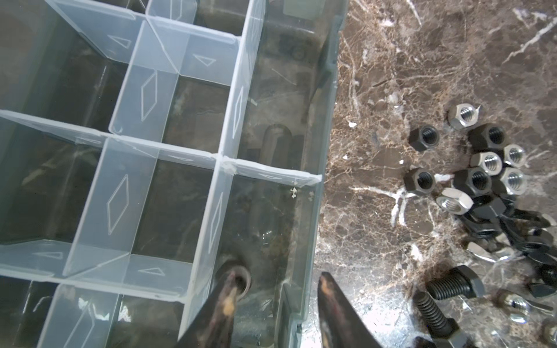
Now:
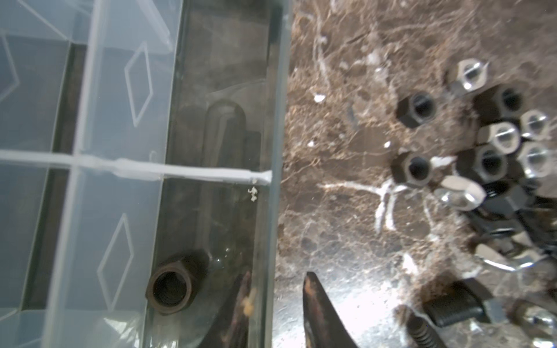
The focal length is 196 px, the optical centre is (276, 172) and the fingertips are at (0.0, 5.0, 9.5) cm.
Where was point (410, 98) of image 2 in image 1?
[420, 129]
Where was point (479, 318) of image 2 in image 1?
[468, 294]
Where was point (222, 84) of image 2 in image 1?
[284, 111]
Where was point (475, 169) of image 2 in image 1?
[467, 185]
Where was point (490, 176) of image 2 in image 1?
[478, 190]
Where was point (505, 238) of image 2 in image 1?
[490, 239]
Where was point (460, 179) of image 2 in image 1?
[455, 190]
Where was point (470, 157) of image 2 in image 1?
[464, 176]
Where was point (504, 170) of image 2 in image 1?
[489, 187]
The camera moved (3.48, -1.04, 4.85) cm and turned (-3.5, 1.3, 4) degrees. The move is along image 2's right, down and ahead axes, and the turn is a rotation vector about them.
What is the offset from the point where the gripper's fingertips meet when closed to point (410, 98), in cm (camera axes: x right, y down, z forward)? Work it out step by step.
In image 1: (420, 129)
Lens distortion: small
Corrected for the turn = (420, 129) rotated by (3.5, -1.3, -4) degrees = (412, 107)
Shift in y = 107 - 98 = 9 px, too small to triangulate
Depth by eye ~ 13.1 cm
Right of the camera ~ 9.0 cm
Down from the camera ~ -4.6 cm
From the fingertips = (right, down, depth) - fingertips = (9.0, -4.6, 13.1) - (0.0, 5.0, 9.5) = (9.0, -9.6, 3.6) cm
Would the fingertips close on that exact spot? no
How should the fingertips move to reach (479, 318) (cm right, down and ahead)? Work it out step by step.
In image 1: (468, 294)
Lens distortion: small
Corrected for the turn = (468, 294) rotated by (3.5, -1.3, -4) degrees = (461, 263)
Shift in y = 263 - 318 = -55 px
Pixels from centre = 263 - 172 = 91 px
Depth = (focal length * move down - pixels from centre * move ahead) / shift = (196 * (-1.04) - 91 * 4.85) / (-55) = (-203.84 - 441.35) / (-55) = -645.19 / (-55) = 11.7 cm
Right of the camera ~ 12.3 cm
Down from the camera ~ 8.2 cm
From the fingertips = (right, down, depth) - fingertips = (12.3, 8.2, 11.7) - (0.0, 5.0, 9.5) = (12.3, 3.2, 2.2) cm
Would the fingertips close on that exact spot? no
